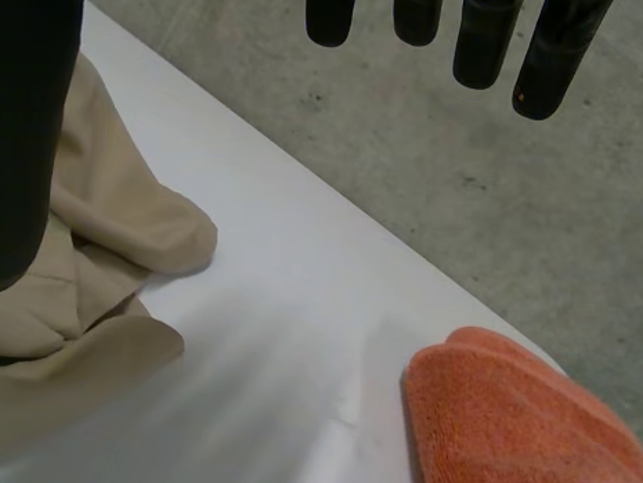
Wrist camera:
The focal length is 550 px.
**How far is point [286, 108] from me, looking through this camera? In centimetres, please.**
67.0 cm.

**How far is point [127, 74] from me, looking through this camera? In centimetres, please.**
56.0 cm.

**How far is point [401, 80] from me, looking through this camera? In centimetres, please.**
62.7 cm.

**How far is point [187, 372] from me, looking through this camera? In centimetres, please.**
26.6 cm.

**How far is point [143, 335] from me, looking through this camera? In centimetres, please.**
24.6 cm.

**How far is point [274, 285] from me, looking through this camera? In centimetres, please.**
38.6 cm.

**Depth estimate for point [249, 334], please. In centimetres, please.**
32.2 cm.

